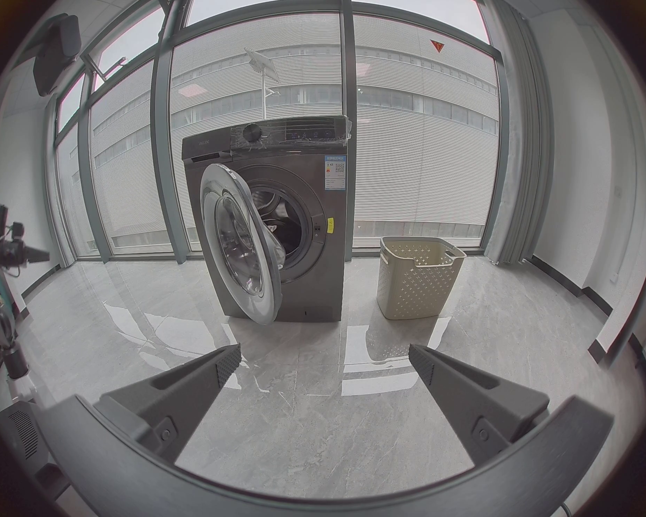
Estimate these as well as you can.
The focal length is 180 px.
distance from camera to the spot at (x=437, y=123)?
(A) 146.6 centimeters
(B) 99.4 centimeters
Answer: B
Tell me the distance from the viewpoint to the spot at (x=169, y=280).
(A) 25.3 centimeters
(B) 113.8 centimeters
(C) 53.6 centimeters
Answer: B
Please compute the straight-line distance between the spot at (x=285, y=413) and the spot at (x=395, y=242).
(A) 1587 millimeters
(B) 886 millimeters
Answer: B
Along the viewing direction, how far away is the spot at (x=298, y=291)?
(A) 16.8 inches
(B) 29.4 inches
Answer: B
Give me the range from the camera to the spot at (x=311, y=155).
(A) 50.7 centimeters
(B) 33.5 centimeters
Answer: A
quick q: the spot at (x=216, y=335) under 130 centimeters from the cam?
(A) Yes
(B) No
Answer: A
